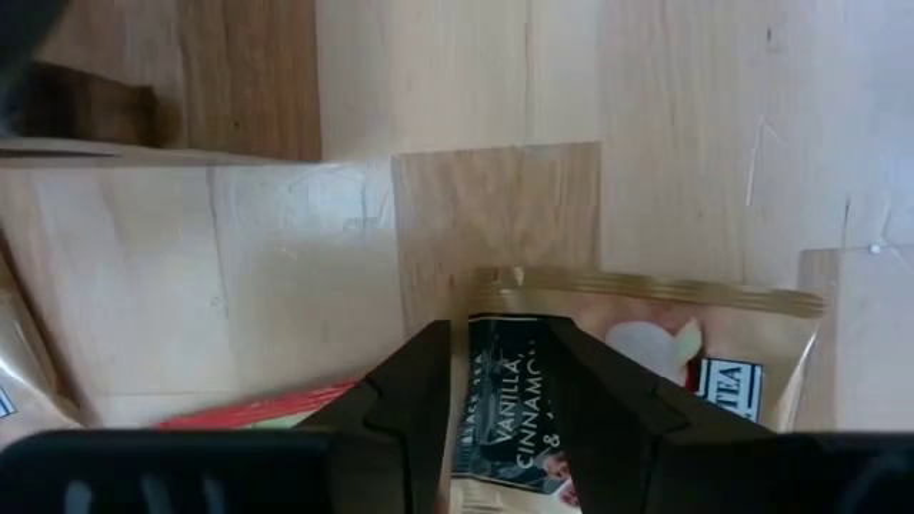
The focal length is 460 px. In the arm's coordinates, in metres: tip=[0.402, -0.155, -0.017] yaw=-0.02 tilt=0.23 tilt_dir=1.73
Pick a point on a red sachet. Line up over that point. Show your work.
Red sachet: at (252, 414)
Spot straight below the gripper: (502, 342)
Offset right in the picture: about -0.055 m
Offset up in the picture: about -0.013 m
Picture right, in the arm's axes = (cos(yaw), sin(yaw)) = (cos(-0.02), sin(-0.02)) = (1.000, -0.020)
Picture up, in the arm's axes = (-sin(yaw), cos(yaw)) = (0.020, 1.000)
Move = offset right * picture right + offset up * picture up = -0.055 * (1.000, -0.020) + (-0.013) * (0.020, 1.000) = (-0.055, -0.012) m
New position = tip + move = (0.402, -0.155) + (-0.055, -0.012) = (0.347, -0.167) m
Length of the move = sqrt((-0.055)^2 + (-0.012)^2) = 0.056 m
Lined up already (within 0.02 m)? 0.056 >= 0.02, so no
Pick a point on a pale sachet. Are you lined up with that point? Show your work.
Pale sachet: at (650, 343)
Spot straight below the gripper: (502, 342)
Offset right in the picture: about 0.029 m
Offset up in the picture: about 0.005 m
Picture right, in the arm's axes = (cos(yaw), sin(yaw)) = (cos(-0.02), sin(-0.02)) = (1.000, -0.020)
Picture up, in the arm's axes = (-sin(yaw), cos(yaw)) = (0.020, 1.000)
Move = offset right * picture right + offset up * picture up = 0.029 * (1.000, -0.020) + 0.005 * (0.020, 1.000) = (0.029, 0.004) m
New position = tip + move = (0.402, -0.155) + (0.029, 0.004) = (0.431, -0.151) m
Length of the move = sqrt(0.029^2 + 0.004^2) = 0.029 m
Lined up (within 0.02 m)? 0.029 >= 0.02, so no
